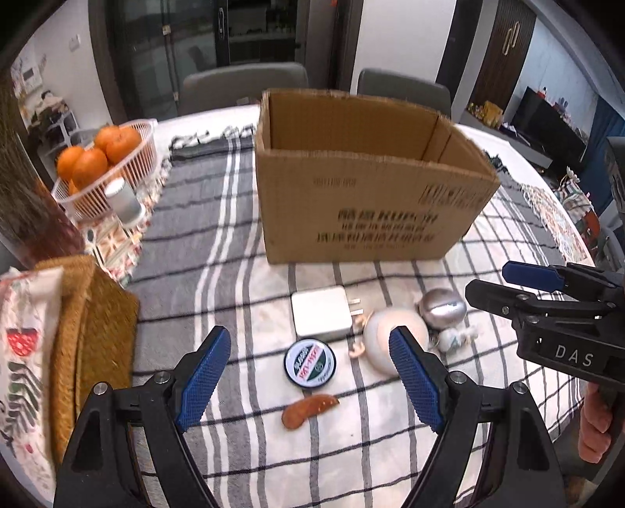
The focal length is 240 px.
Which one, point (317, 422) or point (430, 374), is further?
point (317, 422)

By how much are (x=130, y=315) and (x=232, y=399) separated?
14.7 cm

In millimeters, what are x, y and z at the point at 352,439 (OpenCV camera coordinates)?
(40, 165, 183)

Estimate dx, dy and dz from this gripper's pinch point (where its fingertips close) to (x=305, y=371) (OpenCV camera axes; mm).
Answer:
(-4, 60, 71)

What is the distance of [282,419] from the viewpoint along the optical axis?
18.4cm

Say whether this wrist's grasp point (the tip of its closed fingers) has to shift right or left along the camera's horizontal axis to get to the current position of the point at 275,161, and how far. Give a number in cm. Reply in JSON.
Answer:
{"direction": "left", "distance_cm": 2.3}

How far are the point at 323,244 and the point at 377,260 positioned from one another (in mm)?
78

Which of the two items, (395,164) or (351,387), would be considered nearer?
(395,164)

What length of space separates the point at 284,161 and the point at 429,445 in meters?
0.296

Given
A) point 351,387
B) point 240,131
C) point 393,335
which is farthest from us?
point 240,131

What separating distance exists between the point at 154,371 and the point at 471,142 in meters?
0.435

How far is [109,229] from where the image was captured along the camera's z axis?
0.965ft

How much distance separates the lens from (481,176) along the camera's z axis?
0.163m

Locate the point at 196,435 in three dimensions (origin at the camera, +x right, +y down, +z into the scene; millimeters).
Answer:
(-110, 166, 172)

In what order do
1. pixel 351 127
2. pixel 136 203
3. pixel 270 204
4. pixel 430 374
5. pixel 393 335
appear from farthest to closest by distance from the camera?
pixel 136 203, pixel 351 127, pixel 270 204, pixel 393 335, pixel 430 374

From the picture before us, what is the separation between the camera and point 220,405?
7.58 inches

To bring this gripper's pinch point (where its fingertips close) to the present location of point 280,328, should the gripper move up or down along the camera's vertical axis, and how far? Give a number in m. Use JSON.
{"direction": "down", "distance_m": 0.029}

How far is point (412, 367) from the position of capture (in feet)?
0.278

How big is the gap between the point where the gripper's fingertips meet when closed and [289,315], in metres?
0.120

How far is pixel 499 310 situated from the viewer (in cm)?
10.4

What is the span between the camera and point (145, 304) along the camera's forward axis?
0.237m

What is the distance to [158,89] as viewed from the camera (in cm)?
98.9

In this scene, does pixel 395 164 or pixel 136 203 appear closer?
pixel 395 164

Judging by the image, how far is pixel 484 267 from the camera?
0.976ft

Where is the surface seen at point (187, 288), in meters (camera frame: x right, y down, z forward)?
(-0.142, 0.027, 0.253)

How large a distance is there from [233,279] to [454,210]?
0.812 feet

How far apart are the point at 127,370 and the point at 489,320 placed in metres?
0.444
